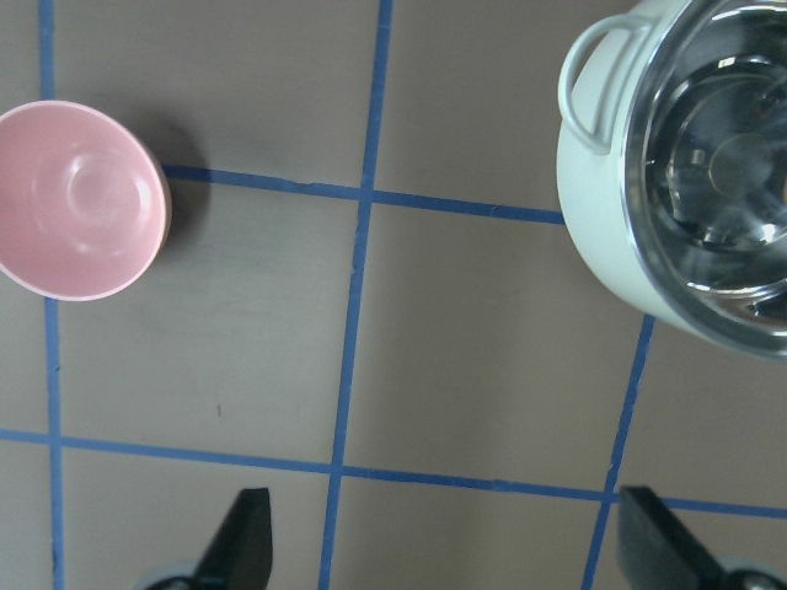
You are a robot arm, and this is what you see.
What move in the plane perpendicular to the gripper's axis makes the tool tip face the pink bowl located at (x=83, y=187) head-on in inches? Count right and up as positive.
[-9.7, +4.4]

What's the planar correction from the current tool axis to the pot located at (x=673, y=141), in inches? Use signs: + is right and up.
[+6.9, +5.5]

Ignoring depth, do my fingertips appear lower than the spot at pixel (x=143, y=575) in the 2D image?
no

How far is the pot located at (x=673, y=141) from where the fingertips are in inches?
13.0

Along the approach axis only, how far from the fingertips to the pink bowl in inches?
10.8

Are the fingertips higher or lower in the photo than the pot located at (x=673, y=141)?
lower

